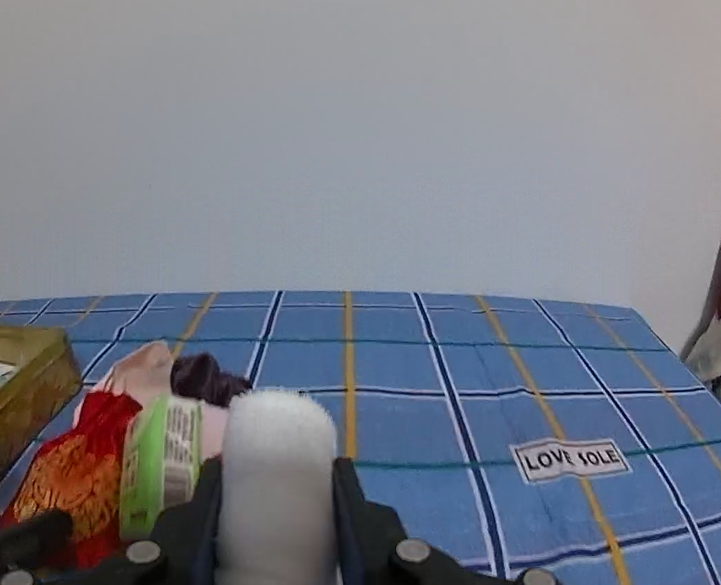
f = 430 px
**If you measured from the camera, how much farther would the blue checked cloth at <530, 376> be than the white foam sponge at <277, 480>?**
~0.257 meters

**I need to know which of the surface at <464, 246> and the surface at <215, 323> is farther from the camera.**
the surface at <464, 246>

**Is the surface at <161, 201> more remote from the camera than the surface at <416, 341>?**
yes

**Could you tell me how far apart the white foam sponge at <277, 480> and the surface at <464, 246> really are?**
~0.463 meters

